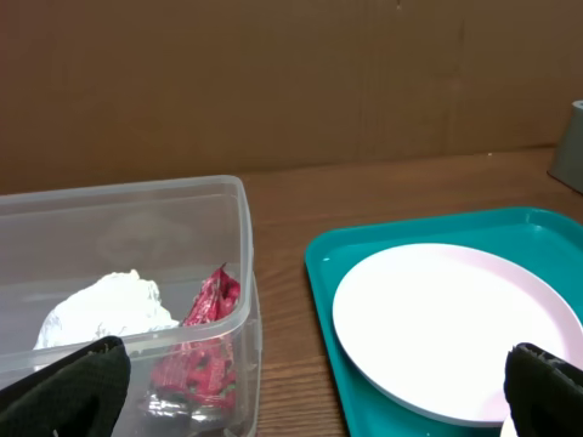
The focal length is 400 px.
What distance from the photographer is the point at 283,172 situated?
60.8 centimetres

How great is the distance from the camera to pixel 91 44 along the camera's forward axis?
1.685 ft

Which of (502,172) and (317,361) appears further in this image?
(502,172)

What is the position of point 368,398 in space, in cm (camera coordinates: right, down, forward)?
(5.3, 12.3, 26.4)

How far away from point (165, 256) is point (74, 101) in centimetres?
31.2

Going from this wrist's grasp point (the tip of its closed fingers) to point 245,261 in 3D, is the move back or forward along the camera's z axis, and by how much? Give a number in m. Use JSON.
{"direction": "forward", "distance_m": 0.144}

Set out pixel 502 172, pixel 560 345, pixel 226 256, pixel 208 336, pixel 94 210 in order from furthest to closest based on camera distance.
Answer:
pixel 502 172
pixel 226 256
pixel 94 210
pixel 560 345
pixel 208 336

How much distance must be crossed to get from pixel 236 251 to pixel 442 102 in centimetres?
41.3

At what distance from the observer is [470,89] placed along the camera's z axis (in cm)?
58.1

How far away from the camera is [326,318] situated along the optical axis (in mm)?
320

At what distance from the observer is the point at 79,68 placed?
0.528 metres

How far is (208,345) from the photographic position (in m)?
0.192

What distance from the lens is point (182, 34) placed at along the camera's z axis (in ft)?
1.692

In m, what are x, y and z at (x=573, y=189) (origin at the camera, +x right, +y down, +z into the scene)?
(0.386, -0.039, 0.509)

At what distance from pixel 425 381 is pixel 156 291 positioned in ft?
0.717

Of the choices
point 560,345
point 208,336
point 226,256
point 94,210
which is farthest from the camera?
point 226,256

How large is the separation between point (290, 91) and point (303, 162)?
109 millimetres

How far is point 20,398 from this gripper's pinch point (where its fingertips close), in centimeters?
5.7

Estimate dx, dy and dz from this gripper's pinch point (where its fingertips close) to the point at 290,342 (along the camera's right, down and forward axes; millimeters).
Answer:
(-6, 65, 220)

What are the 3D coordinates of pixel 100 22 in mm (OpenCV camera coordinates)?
(-236, -243, 503)

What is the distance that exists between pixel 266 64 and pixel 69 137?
11.55 inches

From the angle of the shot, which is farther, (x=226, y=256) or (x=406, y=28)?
(x=406, y=28)

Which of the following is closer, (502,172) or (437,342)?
(437,342)

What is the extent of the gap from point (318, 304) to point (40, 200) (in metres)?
0.242

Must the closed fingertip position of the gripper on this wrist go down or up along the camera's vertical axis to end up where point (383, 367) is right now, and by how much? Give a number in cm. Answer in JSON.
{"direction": "down", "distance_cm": 7.3}

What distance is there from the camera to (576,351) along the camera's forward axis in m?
0.259

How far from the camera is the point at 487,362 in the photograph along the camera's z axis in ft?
0.904
